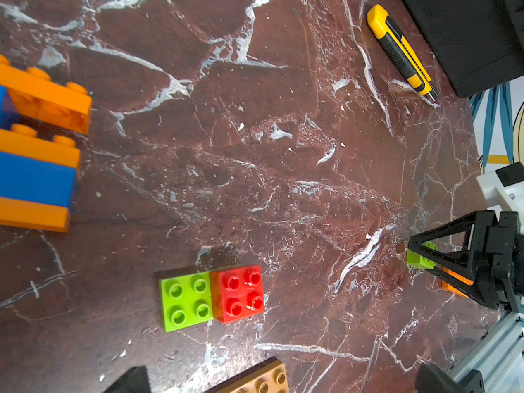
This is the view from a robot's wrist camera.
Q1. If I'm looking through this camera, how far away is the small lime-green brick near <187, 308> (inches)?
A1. 7.4 in

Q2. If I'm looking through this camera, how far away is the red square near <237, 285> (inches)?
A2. 7.3 in

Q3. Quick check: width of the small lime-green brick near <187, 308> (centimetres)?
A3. 3.2 cm

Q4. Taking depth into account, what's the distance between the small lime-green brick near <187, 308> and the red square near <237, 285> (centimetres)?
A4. 3.7 cm

